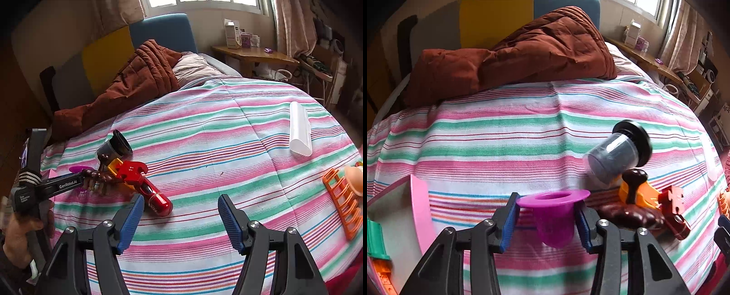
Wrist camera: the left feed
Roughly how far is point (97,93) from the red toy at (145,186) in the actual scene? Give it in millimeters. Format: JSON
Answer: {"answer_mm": 918}
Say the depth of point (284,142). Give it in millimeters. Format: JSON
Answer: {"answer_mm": 205}
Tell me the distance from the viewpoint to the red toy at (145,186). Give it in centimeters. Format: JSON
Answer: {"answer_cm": 18.7}
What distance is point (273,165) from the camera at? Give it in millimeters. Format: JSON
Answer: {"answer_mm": 186}
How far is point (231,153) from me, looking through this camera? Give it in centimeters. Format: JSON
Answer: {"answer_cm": 22.1}
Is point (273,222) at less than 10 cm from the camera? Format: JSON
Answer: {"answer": false}
